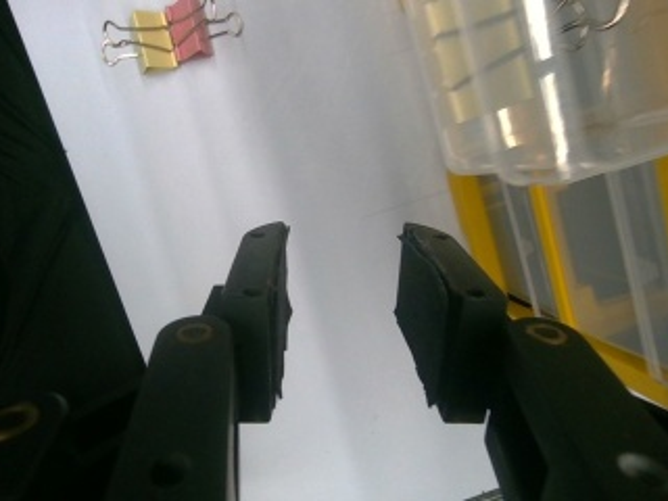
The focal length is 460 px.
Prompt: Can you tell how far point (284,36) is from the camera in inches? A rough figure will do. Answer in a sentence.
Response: The depth of point (284,36) is 14 inches.

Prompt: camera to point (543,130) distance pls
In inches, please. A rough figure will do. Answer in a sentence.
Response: The distance from the camera to point (543,130) is 10 inches.

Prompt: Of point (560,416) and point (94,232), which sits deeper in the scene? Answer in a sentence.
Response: Between point (560,416) and point (94,232), the more distant from the lens is point (94,232).

